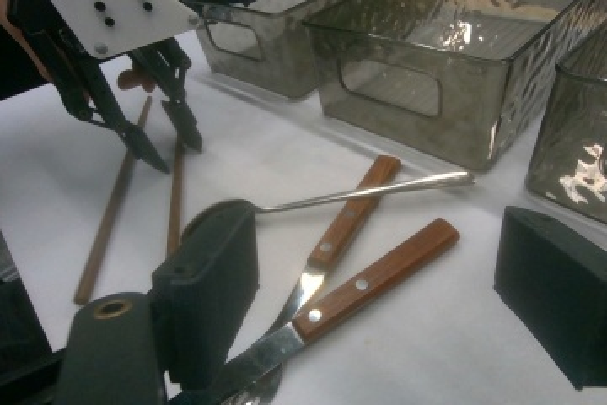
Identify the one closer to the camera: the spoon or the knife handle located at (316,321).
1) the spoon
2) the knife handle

2) the knife handle

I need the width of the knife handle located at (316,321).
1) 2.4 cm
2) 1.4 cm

2) 1.4 cm

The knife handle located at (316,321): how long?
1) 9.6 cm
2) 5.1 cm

1) 9.6 cm

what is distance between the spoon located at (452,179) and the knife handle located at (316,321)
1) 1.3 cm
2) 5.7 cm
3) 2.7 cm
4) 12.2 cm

4) 12.2 cm

